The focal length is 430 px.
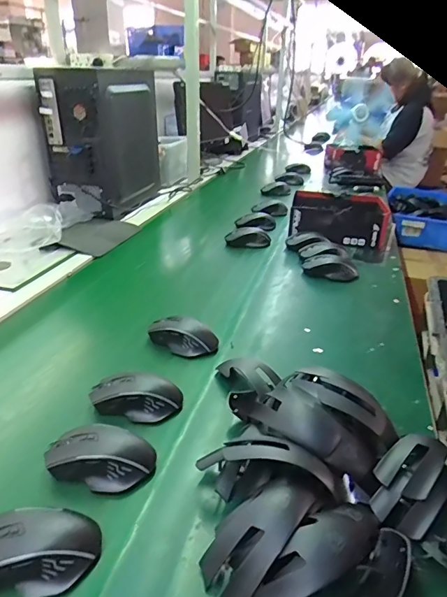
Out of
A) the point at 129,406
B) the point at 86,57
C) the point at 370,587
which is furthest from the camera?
the point at 86,57

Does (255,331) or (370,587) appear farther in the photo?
(255,331)

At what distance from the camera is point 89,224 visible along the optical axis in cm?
123.1

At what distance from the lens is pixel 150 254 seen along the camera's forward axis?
1.096 metres

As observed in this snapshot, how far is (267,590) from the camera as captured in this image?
1.133 ft

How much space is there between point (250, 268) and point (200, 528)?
64.3 centimetres

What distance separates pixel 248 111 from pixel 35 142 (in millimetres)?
1810

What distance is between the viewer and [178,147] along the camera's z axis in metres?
1.585

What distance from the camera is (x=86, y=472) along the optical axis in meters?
0.457

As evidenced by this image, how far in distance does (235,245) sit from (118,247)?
289 millimetres

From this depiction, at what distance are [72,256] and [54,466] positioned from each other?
24.91 inches

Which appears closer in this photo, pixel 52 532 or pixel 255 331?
pixel 52 532

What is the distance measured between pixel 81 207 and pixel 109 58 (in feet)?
2.305

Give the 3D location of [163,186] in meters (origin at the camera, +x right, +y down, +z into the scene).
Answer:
(-0.215, -0.397, 1.541)

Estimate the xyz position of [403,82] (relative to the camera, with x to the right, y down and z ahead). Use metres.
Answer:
(0.886, -1.061, 2.128)

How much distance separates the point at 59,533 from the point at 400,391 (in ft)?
1.538

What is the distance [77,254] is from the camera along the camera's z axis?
1.008 meters

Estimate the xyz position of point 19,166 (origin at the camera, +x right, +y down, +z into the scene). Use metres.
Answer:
(-0.542, -0.350, 1.147)

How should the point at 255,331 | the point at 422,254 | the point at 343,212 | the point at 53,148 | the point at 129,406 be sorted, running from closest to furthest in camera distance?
1. the point at 129,406
2. the point at 255,331
3. the point at 343,212
4. the point at 53,148
5. the point at 422,254

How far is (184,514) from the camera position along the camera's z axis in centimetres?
44.3

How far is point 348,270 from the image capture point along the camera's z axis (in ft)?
2.983

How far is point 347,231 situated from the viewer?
1.076m

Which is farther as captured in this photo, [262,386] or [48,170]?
[48,170]
